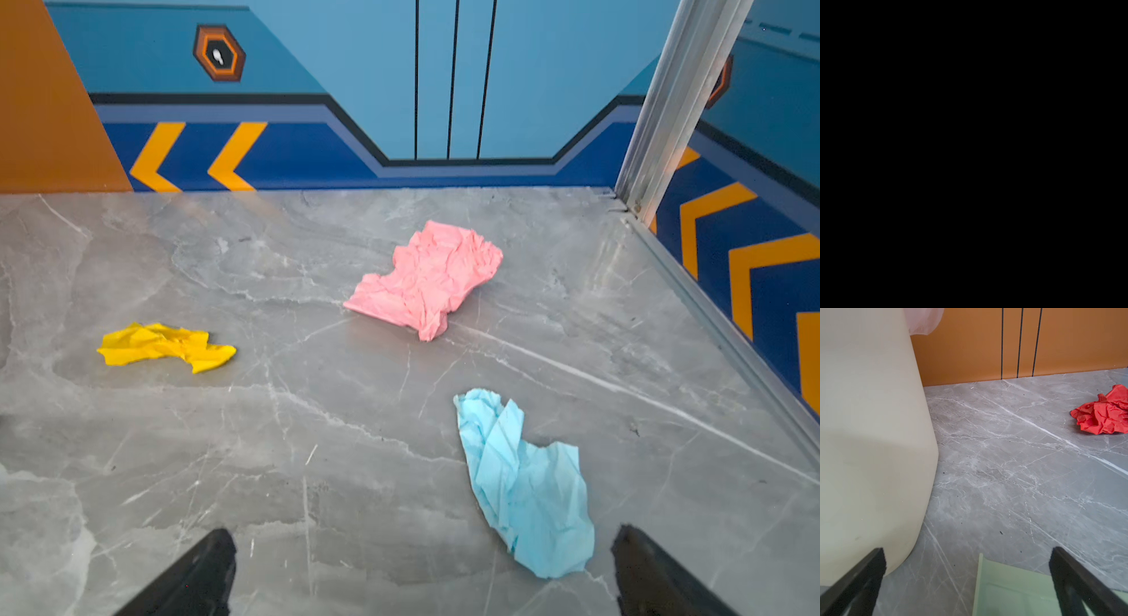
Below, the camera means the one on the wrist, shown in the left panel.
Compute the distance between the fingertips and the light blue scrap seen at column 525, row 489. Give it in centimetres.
11.2

